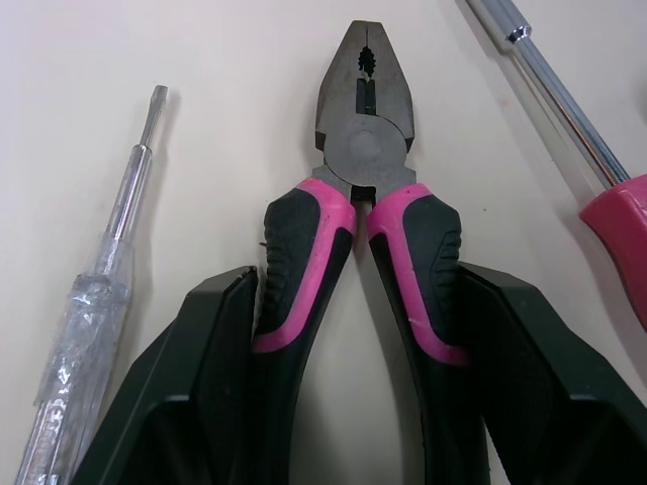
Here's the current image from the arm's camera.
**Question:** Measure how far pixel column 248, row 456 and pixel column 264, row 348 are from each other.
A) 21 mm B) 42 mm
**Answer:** A

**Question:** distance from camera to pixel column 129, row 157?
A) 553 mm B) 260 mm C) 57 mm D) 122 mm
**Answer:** D

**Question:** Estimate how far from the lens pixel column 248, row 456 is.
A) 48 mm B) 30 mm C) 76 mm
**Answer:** C

